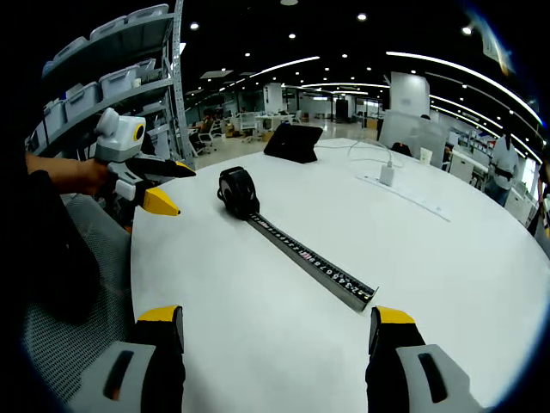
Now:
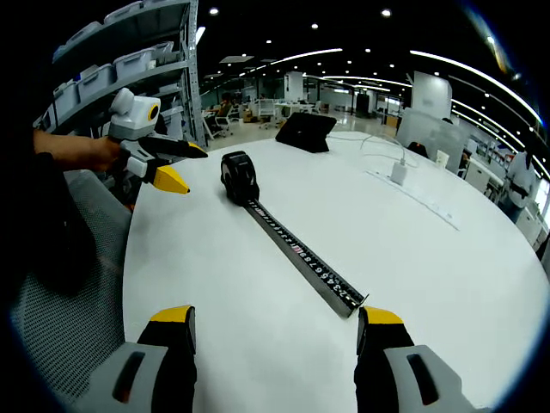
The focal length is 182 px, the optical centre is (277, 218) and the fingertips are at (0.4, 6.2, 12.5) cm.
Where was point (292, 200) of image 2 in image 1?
[292, 211]
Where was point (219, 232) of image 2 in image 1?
[223, 248]
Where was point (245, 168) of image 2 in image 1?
[245, 182]
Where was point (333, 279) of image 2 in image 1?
[343, 278]
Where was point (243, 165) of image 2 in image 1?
[243, 180]
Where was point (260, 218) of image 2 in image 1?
[265, 230]
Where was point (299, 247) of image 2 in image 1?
[307, 253]
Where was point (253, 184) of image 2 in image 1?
[253, 198]
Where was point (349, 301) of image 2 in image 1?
[362, 295]
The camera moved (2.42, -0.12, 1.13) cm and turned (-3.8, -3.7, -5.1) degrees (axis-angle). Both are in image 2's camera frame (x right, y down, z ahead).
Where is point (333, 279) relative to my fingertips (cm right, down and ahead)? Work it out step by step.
Match in image 1: (343, 278)
Lens distortion: too large to triangulate
Depth by eye ~ 18.4 cm
Right of the camera ~ 6.1 cm
Down from the camera ~ 6.6 cm
From the fingertips = (right, down, depth) - fingertips = (6.1, 6.6, 18.4) - (0.4, 6.2, 12.5) = (5.7, 0.4, 5.9) cm
Would closing now pinch that exact spot? no
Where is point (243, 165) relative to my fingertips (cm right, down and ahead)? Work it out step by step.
Match in image 1: (243, 180)
Lens distortion: small
With the camera's turn undone = (243, 180) rotated by (3.8, 3.7, 5.1) degrees = (259, 165)
Shift in x = 259 - 243 = 16 px
Pixels from centre = 259 - 277 = -18 px
Depth = (focal length * move right - pixels from centre * move ahead) / shift = (182 * 2.42 - (-18) * 1.13) / 16 = (440.44 - (-20.34)) / 16 = 460.78 / 16 = 28.8 cm
Right of the camera ~ -5.5 cm
Down from the camera ~ -8.8 cm
From the fingertips = (right, down, depth) - fingertips = (-5.5, -8.8, 28.8) - (0.4, 6.2, 12.5) = (-5.9, -15.0, 16.3) cm
Would closing now pinch that exact spot? no
